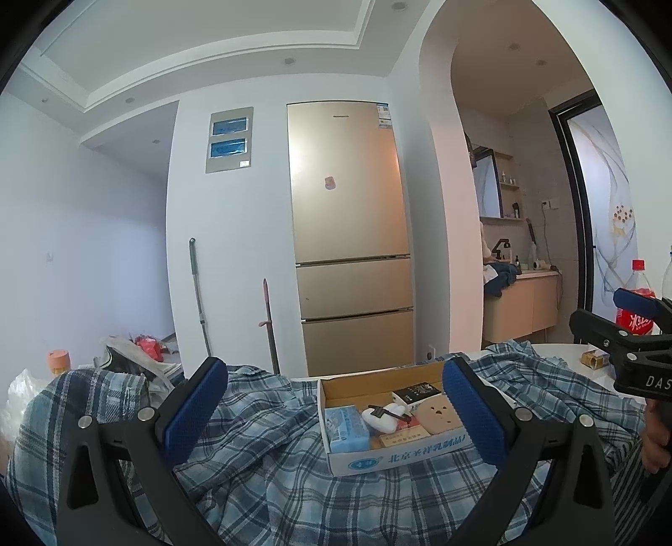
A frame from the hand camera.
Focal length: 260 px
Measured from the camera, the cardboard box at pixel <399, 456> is 22 cm away.
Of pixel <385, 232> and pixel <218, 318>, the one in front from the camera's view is pixel <385, 232>.
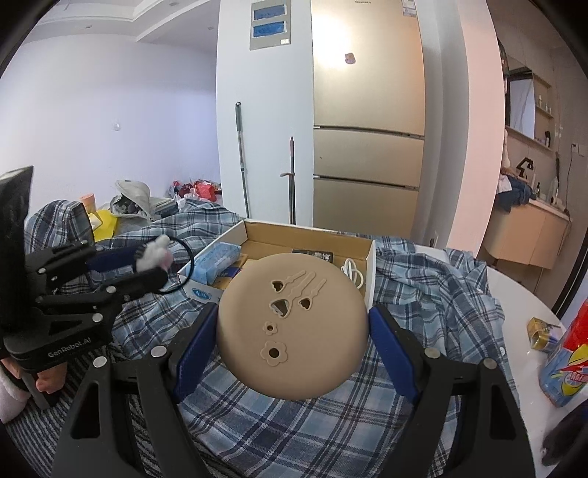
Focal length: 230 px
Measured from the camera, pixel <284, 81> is 130 cm away.
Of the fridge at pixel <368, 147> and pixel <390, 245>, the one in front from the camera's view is pixel <390, 245>.
